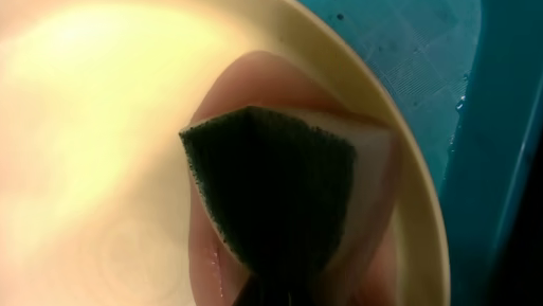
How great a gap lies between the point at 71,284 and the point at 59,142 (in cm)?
5.2

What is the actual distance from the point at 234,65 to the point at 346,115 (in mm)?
37

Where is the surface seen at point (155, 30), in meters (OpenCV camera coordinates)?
(-0.036, -0.038, 0.107)

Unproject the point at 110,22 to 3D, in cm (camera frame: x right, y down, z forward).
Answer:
(-5.0, -4.1, 10.9)

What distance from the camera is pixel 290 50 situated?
4.06 inches

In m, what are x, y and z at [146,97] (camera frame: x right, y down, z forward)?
(-0.040, -0.017, 0.110)

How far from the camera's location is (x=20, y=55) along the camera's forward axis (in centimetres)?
11.6

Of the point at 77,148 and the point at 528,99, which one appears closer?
the point at 528,99

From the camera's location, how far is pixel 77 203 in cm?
11.9

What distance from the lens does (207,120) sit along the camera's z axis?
10.7 centimetres

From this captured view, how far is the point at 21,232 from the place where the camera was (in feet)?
0.41

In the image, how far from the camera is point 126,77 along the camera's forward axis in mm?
110

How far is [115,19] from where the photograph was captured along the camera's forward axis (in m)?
0.11

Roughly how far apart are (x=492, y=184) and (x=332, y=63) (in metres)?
0.06

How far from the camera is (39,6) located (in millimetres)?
111

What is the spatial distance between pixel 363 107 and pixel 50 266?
12.4 centimetres

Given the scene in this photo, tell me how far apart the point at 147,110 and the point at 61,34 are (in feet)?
0.12

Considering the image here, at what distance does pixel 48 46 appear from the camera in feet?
0.37
